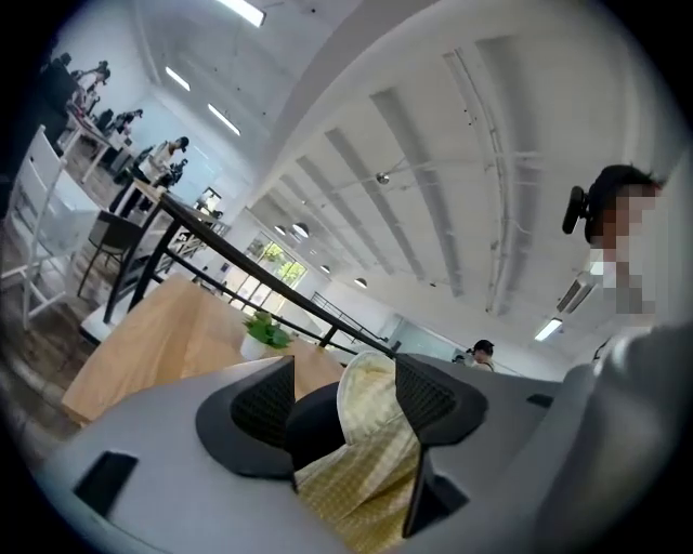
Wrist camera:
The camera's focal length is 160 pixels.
At what distance from the camera does point 339,195 appear? -> 471 cm
At what distance from the camera does point 387,297 appear? -> 660 cm
At what distance from the camera does point 456,188 appear? -> 224 cm
At what distance from the camera does point 400,305 appear? -> 627 cm
